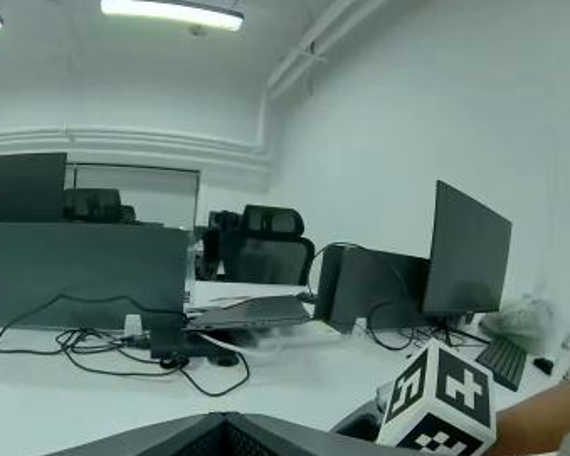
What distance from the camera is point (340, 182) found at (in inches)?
96.40

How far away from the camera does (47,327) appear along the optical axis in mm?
380

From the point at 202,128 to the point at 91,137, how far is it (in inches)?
56.68

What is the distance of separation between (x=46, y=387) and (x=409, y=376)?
48.9 cm

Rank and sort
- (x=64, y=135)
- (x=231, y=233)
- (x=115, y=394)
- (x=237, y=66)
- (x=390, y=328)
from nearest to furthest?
(x=115, y=394), (x=390, y=328), (x=231, y=233), (x=64, y=135), (x=237, y=66)

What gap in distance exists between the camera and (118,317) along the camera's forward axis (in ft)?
1.484

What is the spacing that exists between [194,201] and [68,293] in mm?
3345

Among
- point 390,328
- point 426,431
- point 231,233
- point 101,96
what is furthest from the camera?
point 101,96

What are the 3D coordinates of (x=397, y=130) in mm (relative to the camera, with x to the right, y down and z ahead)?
(843, -733, 1913)

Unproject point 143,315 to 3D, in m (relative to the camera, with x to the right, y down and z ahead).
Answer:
(-0.307, 0.186, 0.475)

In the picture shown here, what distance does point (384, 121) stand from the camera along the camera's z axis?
204.1cm

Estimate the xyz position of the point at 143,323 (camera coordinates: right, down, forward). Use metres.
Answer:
(-0.308, 0.206, 0.473)

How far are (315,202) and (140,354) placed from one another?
8.177ft

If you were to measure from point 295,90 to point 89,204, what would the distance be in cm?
315.6

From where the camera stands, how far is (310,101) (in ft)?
10.065

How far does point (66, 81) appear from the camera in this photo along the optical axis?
2.501m

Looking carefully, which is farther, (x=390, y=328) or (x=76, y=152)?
(x=76, y=152)

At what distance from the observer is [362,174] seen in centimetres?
220.9

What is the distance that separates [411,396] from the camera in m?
0.159

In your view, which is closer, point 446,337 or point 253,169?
point 446,337

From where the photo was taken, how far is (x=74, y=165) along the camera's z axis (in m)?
2.822

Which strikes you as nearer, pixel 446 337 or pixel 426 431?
pixel 426 431

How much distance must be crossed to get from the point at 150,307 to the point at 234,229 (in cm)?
84.6
